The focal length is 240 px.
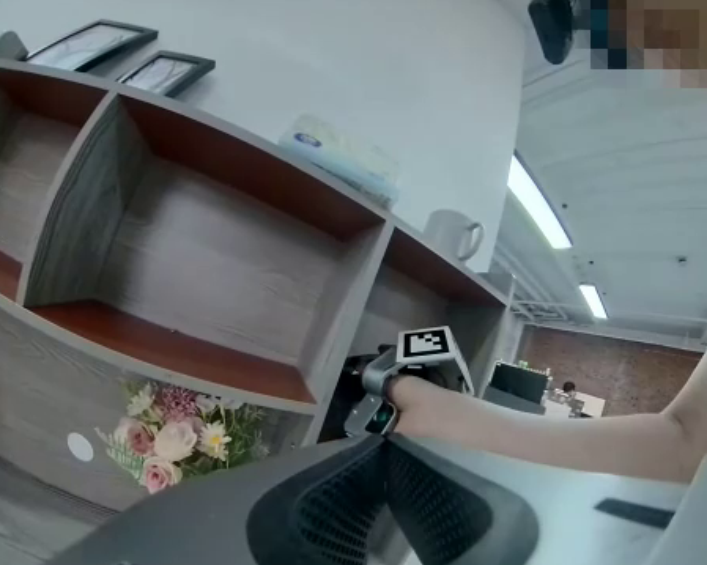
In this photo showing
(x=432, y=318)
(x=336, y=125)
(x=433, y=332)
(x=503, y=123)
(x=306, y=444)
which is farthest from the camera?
(x=503, y=123)

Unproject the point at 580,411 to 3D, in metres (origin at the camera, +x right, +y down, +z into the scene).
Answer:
(2.026, 1.119, 1.372)

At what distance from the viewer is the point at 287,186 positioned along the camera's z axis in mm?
259

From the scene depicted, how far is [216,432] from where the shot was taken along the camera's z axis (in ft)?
0.642

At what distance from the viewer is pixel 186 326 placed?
28.8 centimetres

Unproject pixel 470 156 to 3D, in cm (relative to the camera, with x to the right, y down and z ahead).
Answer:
(26.6, -30.9, 50.1)

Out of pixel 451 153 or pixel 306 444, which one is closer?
pixel 306 444

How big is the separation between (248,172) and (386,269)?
0.253m

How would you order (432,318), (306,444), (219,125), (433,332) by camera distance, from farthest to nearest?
(432,318) → (433,332) → (306,444) → (219,125)

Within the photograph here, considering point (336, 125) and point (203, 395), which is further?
point (336, 125)

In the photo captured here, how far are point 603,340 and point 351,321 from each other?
492.0 cm

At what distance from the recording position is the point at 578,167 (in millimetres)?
1363

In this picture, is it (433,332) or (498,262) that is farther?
(498,262)

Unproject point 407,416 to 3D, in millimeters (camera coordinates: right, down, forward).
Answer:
(50, 131, 206)

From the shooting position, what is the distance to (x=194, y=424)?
214mm

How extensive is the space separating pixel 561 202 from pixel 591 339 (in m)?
2.979

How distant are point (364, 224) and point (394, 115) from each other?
0.296 meters

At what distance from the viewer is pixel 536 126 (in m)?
1.335

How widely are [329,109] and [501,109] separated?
579mm

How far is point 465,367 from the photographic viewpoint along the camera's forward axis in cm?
23.8

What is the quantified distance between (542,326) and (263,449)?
524.4 centimetres

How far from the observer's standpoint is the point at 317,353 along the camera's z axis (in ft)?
0.914

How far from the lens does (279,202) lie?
0.311 meters
